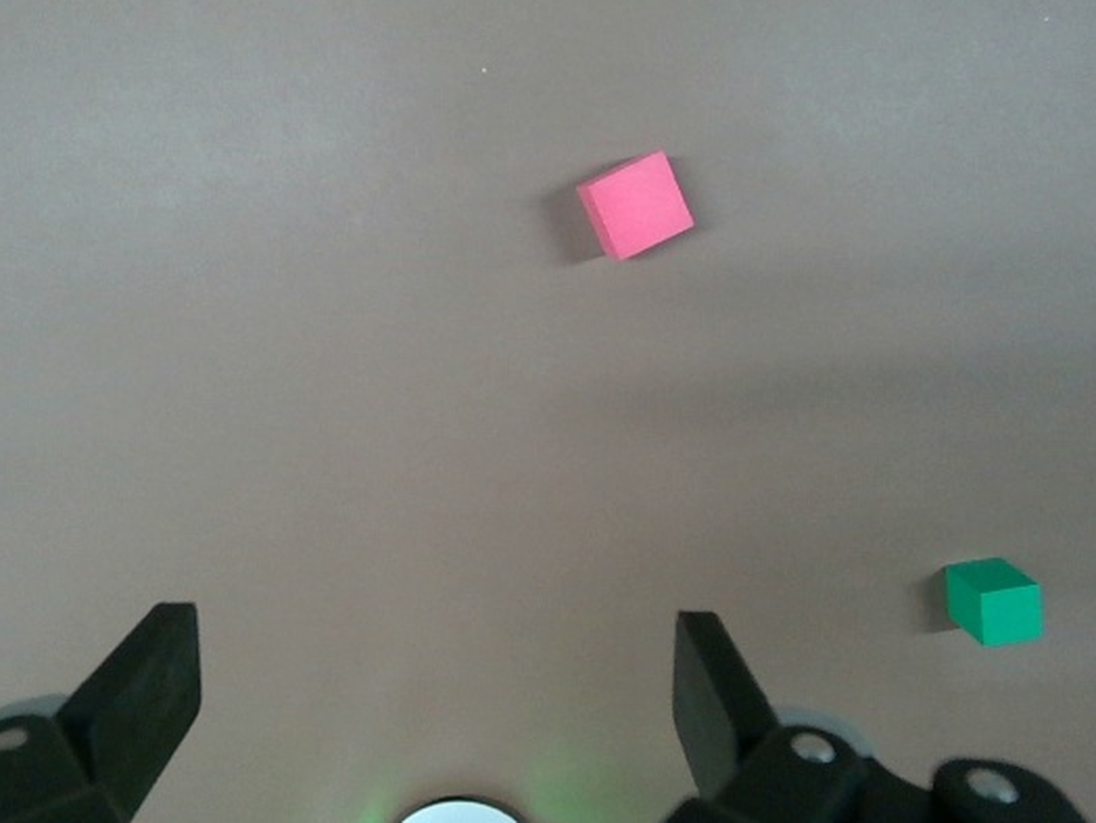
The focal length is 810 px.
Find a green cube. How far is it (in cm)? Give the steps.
Location: (994, 600)
Opposite edges: (989, 558), (999, 643)
Span in the image = √((999 - 989)² + (643 - 558)²) = 86 px
True span ≈ 7.0 cm
Distance = focal length × true span / span in the image = 810 × 7.0 / 86 = 65.9 cm
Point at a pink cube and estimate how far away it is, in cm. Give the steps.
Location: (637, 209)
Opposite edges: (620, 168), (653, 245)
Span in the image = √((653 - 620)² + (245 - 168)²) = 84 px
True span ≈ 6.0 cm
Distance = focal length × true span / span in the image = 810 × 6.0 / 84 = 57.9 cm
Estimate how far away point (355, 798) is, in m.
0.733
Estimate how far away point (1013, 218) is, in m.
0.645
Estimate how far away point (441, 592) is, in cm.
69.5
